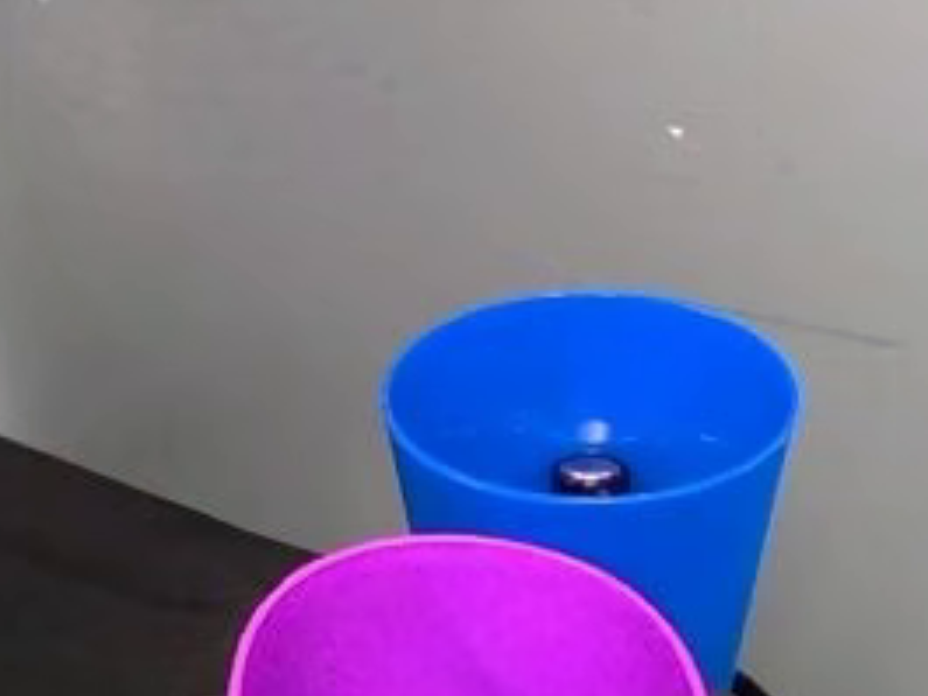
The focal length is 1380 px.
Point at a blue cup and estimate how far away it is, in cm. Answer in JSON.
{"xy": [530, 400], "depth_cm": 24.6}
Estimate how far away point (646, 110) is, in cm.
66.0
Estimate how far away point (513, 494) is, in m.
0.191
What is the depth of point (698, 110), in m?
0.645
